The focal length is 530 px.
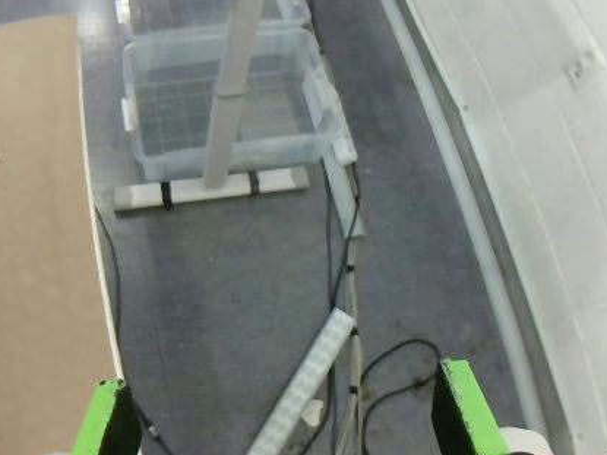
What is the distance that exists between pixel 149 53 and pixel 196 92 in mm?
182

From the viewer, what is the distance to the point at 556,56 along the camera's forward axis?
1.124 metres

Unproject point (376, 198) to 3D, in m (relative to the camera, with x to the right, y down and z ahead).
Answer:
(0.199, -0.080, 1.448)

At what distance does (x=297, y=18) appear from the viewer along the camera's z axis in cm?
146.7

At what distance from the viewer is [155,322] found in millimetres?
1205

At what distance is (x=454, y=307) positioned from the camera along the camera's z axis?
53.97 inches

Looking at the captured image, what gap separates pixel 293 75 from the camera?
1556mm

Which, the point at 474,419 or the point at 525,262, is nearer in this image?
the point at 474,419

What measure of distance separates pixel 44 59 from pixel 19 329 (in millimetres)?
228

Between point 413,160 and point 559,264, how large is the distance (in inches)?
20.47

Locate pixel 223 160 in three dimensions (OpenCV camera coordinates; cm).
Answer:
(-18.4, -15.5, 120.9)

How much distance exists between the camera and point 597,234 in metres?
1.089

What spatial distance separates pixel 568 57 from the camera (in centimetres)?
108.7

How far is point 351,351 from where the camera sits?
4.159 ft

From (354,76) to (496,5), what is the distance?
0.496 meters

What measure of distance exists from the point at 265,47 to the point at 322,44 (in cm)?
23.3

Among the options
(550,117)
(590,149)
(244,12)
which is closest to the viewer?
(244,12)

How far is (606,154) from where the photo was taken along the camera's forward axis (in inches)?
40.59

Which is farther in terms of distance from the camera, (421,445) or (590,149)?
(421,445)

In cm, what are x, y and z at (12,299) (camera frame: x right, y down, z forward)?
(-19.9, 4.7, 32.6)

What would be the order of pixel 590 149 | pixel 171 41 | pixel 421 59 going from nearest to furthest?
pixel 590 149 < pixel 171 41 < pixel 421 59

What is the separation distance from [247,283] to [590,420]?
3.069ft

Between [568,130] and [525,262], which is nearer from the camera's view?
[568,130]
